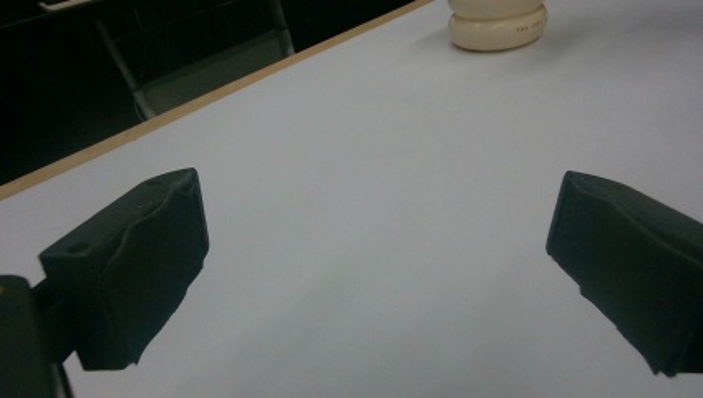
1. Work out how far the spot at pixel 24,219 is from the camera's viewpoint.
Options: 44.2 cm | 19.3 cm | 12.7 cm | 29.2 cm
29.2 cm
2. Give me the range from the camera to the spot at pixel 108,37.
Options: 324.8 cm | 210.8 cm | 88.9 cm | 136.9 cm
136.9 cm
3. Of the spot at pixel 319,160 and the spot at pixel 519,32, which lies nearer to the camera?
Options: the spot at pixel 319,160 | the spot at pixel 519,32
the spot at pixel 319,160
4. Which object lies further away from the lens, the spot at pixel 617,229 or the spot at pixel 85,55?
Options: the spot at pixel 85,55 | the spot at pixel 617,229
the spot at pixel 85,55
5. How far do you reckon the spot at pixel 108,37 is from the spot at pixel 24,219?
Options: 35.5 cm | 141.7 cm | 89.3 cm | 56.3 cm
141.7 cm
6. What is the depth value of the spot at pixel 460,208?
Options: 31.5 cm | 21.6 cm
21.6 cm
